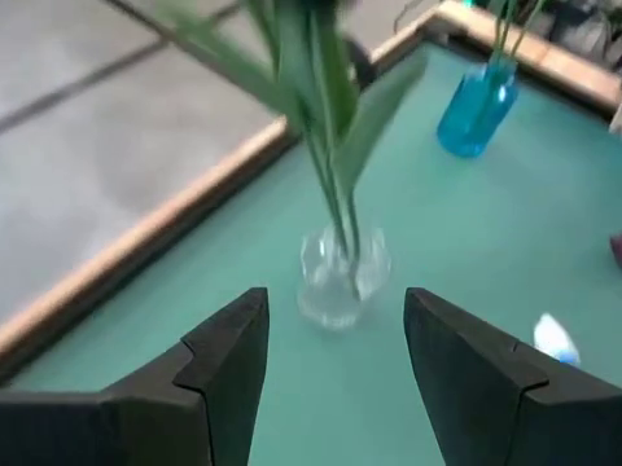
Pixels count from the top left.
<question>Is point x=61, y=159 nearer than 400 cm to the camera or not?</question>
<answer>yep</answer>
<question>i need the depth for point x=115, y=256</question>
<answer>The depth is 37.0 cm.</answer>
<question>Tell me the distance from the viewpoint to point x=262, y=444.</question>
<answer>Point x=262, y=444 sits about 31.3 cm away.</answer>
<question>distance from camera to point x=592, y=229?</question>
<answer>Close to 47.1 cm.</answer>
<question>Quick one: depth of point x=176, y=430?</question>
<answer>It's roughly 4.6 cm from the lens.</answer>
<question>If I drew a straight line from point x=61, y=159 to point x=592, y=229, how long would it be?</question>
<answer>Looks like 165.2 cm.</answer>
